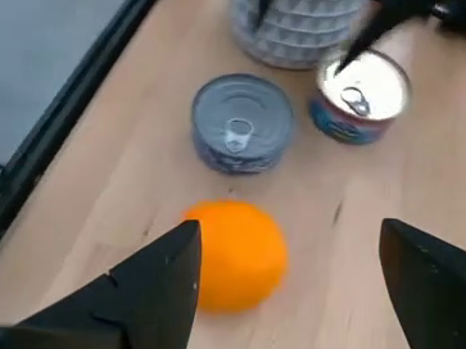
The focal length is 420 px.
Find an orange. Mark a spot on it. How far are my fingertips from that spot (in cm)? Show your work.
Where the fingertips would meet: at (296, 236), depth ≈ 10.9 cm
Orange: at (235, 253), depth ≈ 25.5 cm
Ahead = object depth - fingertip depth = 25.5 - 10.9 = 14.6 cm
Right of the fingertips ≈ -2.3 cm
Down from the fingertips ≈ 3.5 cm
Straight-line distance = √(ahead² + right² + down²) = √(14.6² + (-2.3)² + 3.5²) = 15.2 cm
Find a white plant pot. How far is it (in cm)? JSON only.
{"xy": [310, 7], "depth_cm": 34.7}
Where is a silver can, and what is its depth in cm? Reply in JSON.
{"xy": [241, 123], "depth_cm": 33.8}
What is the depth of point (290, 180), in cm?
35.3
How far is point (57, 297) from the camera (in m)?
0.281
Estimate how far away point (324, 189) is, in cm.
35.3
